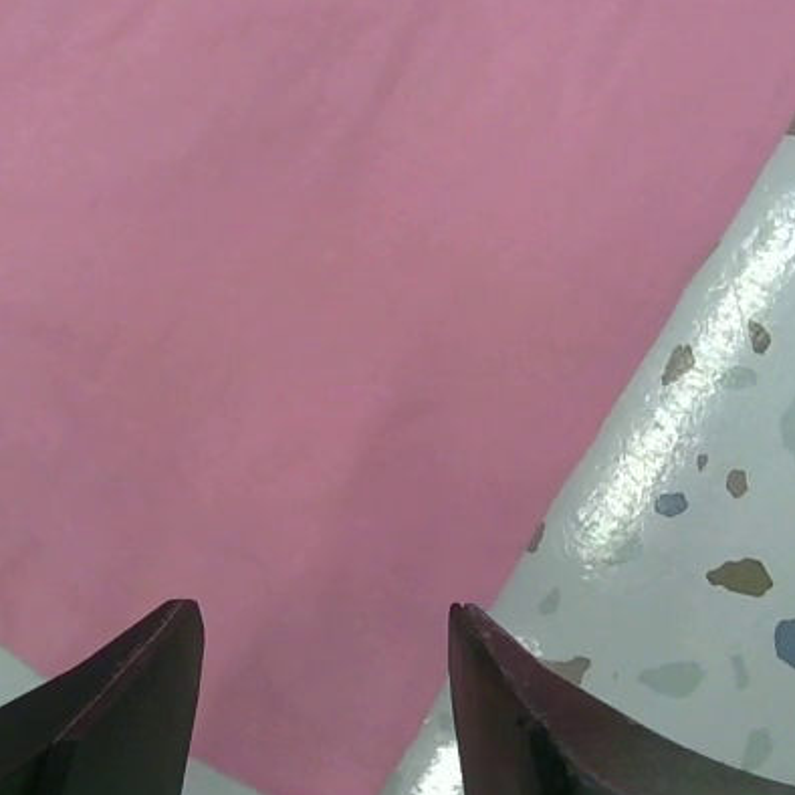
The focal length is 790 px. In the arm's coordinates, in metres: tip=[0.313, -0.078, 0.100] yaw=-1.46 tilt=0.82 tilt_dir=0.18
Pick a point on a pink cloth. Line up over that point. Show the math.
Pink cloth: at (118, 305)
Spot straight below the gripper: (357, 561)
Error right in the image ≈ -0.074 m
Error up in the image ≈ 0.078 m
Image right, in the arm's axes = (cos(yaw), sin(yaw)) = (cos(-1.46), sin(-1.46)) = (0.111, -0.994)
Image up, in the arm's axes = (-sin(yaw), cos(yaw)) = (0.994, 0.111)
Move = error right * image right + error up * image up = -0.074 * (0.111, -0.994) + 0.078 * (0.994, 0.111) = (0.069, 0.082) m
Target = tip + move = (0.313, -0.078) + (0.069, 0.082) = (0.382, 0.004) m
Distance to move = sqrt(0.069^2 + 0.082^2) = 0.107 m
Lined up before moving (within 0.02 m)? 0.107 >= 0.02, so no
